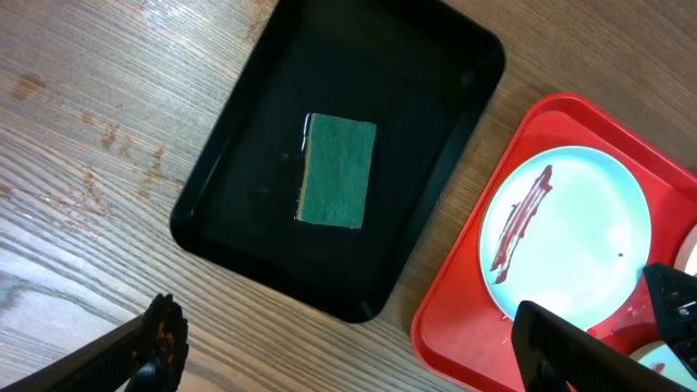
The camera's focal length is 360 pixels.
In which direction, left or right, would the pale mint plate at (564, 235) travel across the frame if it were brought toward the middle?
Options: left | right
left
Seen through the back of a slide of this image, which side holds the pale mint plate at (564, 235), left or right?
Options: right | left
left
